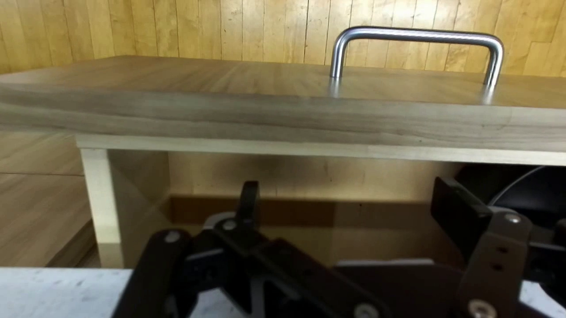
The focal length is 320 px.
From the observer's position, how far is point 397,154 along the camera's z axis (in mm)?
130

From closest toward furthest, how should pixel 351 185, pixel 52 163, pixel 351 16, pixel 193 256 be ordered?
1. pixel 193 256
2. pixel 351 185
3. pixel 52 163
4. pixel 351 16

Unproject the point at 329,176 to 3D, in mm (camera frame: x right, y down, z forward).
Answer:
(35, 13, 255)

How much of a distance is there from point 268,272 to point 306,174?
170mm

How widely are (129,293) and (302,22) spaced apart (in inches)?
35.01

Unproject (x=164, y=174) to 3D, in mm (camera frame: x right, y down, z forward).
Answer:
(-90, 11, 240)

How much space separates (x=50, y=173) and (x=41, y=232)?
0.348 ft

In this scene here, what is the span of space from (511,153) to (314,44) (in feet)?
2.694

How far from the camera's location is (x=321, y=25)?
0.874m

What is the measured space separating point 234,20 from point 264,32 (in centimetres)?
8.6

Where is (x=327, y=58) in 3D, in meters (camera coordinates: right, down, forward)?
(0.118, -0.279, 0.901)

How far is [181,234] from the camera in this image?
0.109 meters

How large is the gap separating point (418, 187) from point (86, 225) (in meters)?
0.250

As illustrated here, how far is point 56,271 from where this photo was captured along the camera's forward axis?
13.7cm

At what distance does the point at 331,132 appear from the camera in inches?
4.92

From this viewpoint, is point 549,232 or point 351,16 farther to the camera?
point 351,16

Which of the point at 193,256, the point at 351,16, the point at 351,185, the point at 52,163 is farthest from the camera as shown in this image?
the point at 351,16

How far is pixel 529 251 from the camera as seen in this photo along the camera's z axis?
3.92 inches

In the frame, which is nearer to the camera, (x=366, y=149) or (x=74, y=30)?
(x=366, y=149)

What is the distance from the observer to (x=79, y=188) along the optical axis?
0.911 ft

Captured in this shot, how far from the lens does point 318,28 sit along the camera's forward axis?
0.877 metres

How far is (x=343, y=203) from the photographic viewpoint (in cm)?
26.2

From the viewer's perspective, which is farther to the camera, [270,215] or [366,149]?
[270,215]
